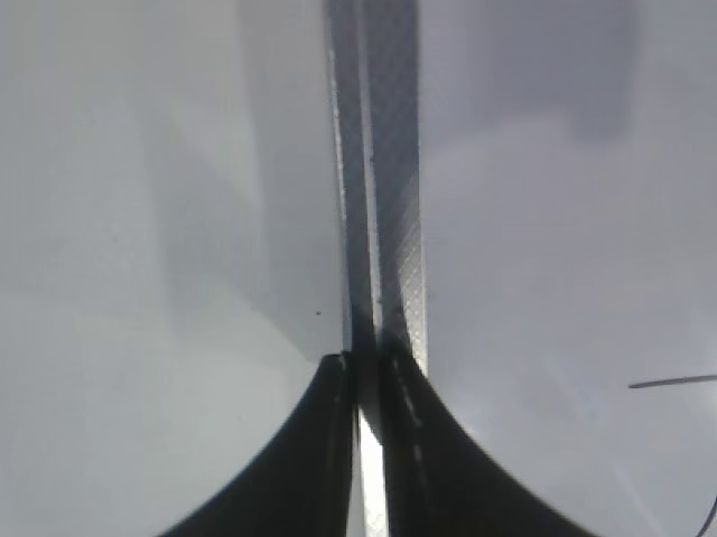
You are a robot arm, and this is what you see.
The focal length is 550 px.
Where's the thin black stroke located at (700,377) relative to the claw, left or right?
Right

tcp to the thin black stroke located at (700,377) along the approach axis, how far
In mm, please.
Approximately 31 millimeters

